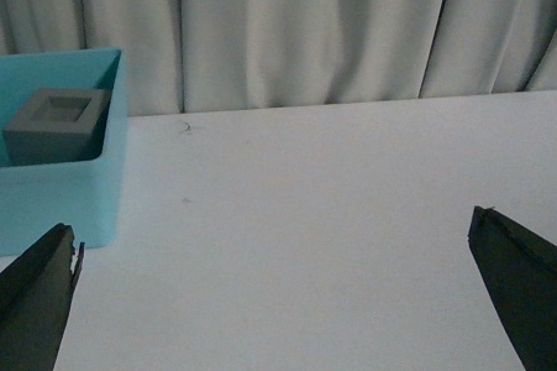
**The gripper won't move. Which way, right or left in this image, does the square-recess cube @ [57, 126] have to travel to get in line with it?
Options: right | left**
right

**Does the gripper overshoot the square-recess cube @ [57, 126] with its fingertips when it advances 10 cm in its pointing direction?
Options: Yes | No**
No

